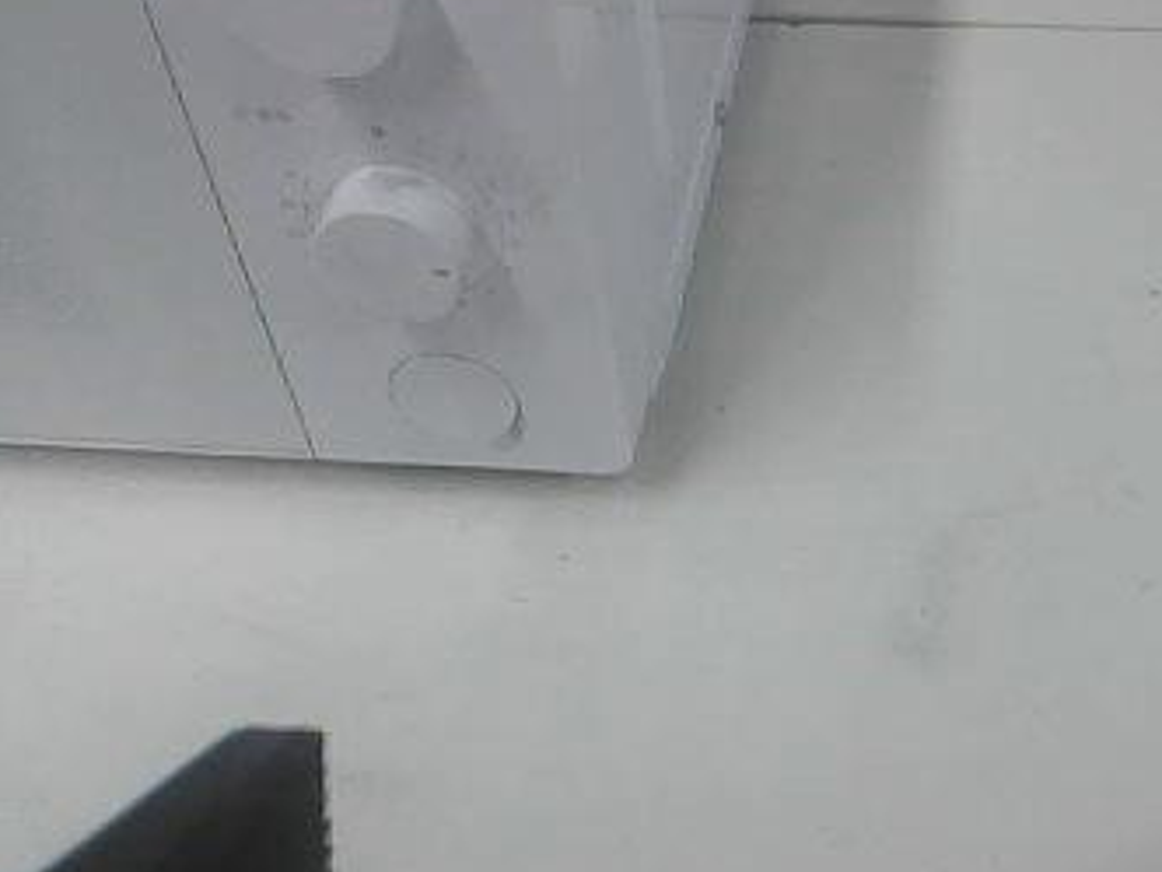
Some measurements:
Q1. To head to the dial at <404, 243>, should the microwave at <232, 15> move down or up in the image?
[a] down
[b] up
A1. [a]

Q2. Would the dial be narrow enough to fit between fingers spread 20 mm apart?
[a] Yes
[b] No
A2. [b]

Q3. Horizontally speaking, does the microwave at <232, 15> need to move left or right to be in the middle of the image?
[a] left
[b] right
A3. [b]

